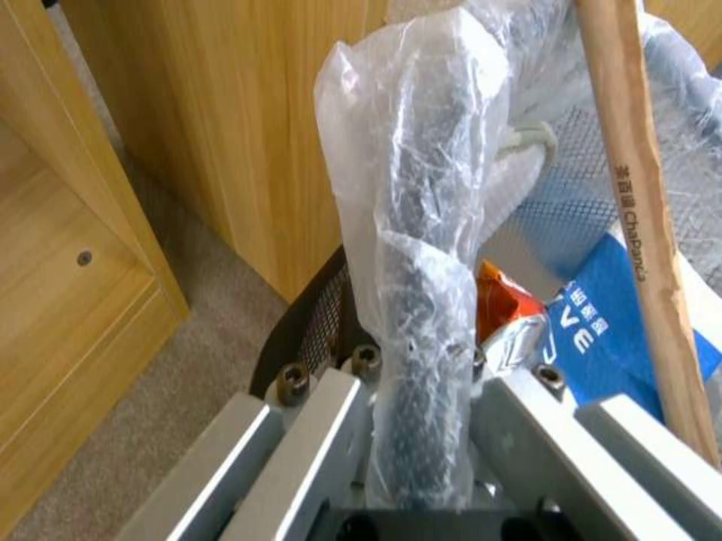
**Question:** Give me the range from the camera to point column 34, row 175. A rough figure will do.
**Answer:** I'd say 0.42m.

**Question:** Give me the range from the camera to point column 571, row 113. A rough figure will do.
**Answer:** I'd say 0.15m.

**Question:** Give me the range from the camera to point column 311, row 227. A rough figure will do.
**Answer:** I'd say 0.35m.

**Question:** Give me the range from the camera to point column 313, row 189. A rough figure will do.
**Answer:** I'd say 0.31m.

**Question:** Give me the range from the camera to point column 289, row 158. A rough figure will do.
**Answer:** I'd say 0.31m.

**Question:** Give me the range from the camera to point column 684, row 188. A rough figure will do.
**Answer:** I'd say 0.15m.

